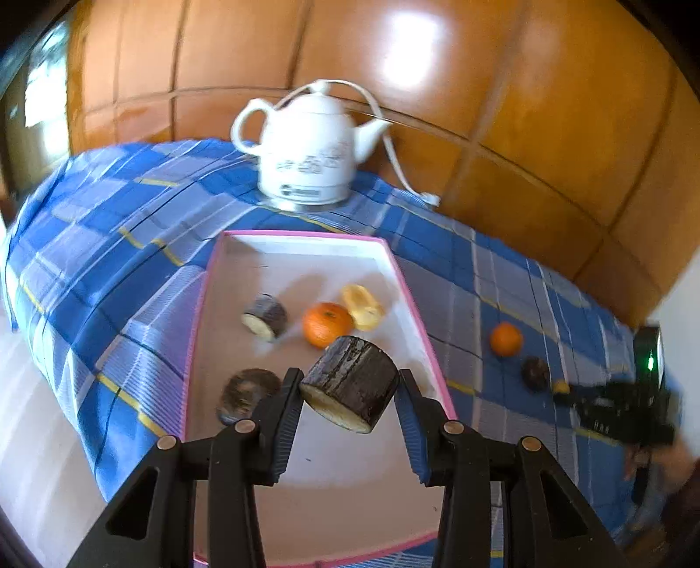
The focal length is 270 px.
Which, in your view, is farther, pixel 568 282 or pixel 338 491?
pixel 568 282

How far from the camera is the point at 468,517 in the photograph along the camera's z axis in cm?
3.8

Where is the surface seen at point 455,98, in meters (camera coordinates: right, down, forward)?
(0.197, -0.375, 0.354)

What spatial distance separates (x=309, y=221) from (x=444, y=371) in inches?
10.30

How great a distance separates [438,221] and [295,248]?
0.299 meters

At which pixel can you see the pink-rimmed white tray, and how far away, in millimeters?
(427, 351), 220 millimeters

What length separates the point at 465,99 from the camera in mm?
348

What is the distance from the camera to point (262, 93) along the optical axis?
437mm

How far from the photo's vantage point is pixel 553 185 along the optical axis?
15.20 inches

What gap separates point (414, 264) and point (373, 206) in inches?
6.31

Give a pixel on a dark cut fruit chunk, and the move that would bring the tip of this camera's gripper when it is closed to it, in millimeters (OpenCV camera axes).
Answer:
[350, 382], offset (1, -6, -35)

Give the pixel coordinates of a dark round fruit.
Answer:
(246,393)

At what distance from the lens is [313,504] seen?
14.3cm

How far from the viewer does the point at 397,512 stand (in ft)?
0.484

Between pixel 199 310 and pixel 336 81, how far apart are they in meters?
0.485

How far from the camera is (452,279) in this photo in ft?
1.152

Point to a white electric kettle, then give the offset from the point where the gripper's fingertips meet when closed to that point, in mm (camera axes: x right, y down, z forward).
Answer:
(306, 153), offset (-56, -238, 186)

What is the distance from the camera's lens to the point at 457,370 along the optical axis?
0.251 meters

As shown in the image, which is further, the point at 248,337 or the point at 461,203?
the point at 461,203

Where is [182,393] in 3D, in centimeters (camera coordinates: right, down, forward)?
(-12.4, 6.7, 16.7)
